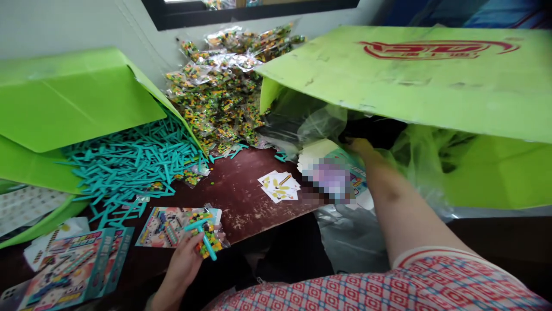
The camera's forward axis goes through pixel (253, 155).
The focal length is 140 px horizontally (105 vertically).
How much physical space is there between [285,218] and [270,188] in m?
0.128

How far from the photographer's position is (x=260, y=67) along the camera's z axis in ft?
1.281

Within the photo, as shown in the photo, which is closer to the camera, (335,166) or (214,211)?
(214,211)

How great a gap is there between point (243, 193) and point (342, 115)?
1.664 ft

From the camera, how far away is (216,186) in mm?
535

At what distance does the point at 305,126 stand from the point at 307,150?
0.125 meters

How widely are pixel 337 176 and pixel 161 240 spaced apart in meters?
0.600

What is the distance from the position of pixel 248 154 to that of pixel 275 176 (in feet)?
0.588

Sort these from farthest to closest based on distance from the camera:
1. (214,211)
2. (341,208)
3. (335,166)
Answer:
(341,208), (335,166), (214,211)

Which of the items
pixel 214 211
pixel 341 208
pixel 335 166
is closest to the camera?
pixel 214 211

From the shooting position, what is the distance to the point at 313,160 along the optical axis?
0.502 metres

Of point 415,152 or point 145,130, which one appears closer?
point 415,152

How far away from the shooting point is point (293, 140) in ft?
1.908

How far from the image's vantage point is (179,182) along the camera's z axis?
0.549 m

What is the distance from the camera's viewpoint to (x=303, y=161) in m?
0.509

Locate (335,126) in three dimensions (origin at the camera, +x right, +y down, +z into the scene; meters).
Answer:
(0.309, -0.142, 0.515)

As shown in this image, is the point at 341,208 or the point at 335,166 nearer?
the point at 335,166

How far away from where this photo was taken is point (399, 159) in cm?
51.0

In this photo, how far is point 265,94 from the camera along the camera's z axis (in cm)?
46.1

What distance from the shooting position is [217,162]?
60.6 centimetres

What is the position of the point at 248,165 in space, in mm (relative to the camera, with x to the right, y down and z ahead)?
(-18, 63, 584)

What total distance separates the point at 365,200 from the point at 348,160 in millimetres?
176

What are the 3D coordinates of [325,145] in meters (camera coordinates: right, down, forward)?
(0.287, -0.050, 0.545)
